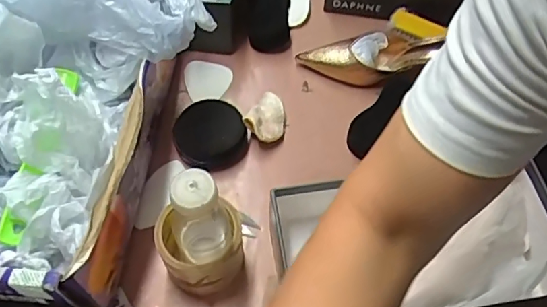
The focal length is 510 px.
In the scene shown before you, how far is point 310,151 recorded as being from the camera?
2.172ft

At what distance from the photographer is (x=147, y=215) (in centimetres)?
61.3

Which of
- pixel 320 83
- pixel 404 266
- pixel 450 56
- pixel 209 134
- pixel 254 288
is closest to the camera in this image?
pixel 450 56

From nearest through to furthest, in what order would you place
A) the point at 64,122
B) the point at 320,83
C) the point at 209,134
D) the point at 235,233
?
the point at 64,122, the point at 235,233, the point at 209,134, the point at 320,83

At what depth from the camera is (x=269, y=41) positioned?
0.756 m

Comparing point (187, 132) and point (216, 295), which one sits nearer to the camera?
point (216, 295)

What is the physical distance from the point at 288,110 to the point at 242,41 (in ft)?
0.448

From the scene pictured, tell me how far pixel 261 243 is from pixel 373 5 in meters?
0.420

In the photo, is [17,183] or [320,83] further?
[320,83]

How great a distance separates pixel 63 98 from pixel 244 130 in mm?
240

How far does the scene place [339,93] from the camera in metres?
0.716

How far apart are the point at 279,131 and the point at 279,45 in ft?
0.530

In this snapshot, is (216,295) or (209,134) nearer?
(216,295)

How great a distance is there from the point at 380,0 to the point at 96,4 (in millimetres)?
439

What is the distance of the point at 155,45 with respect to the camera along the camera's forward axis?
20.98 inches

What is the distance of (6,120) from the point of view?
0.498 metres

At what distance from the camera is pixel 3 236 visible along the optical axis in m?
0.475

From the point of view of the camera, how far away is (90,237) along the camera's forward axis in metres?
0.446

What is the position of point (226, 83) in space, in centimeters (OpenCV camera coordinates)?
(-6.7, -10.0, 72.9)

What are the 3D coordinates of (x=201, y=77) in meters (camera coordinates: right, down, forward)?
(-0.102, -0.109, 0.722)

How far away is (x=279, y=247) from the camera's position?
0.597m

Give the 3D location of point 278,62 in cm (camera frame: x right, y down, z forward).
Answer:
(0.8, -13.5, 75.3)

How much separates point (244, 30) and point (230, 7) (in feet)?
0.208
